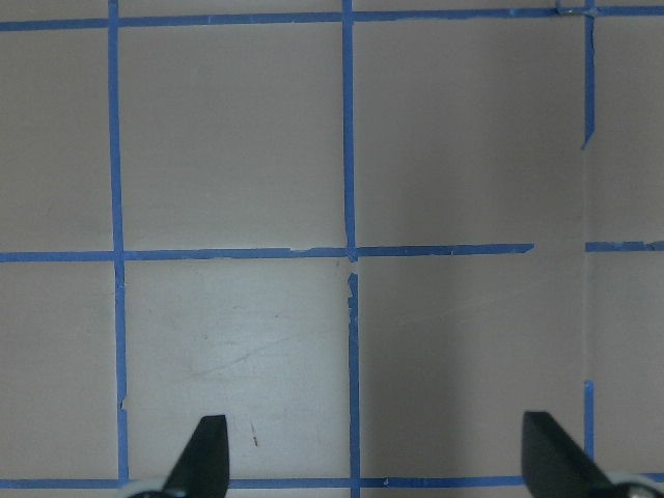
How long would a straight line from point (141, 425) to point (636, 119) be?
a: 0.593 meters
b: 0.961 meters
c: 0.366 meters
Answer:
a
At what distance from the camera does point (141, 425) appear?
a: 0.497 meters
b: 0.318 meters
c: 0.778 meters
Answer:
a
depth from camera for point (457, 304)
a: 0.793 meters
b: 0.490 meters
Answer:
b
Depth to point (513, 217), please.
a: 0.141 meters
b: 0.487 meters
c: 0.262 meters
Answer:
b
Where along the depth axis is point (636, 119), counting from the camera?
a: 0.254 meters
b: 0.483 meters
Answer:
b
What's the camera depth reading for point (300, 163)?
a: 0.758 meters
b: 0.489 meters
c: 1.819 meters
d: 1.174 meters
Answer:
b
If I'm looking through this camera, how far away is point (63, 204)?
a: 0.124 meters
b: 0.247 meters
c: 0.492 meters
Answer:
c
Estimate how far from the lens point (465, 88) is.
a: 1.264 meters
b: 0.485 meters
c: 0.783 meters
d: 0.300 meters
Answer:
b
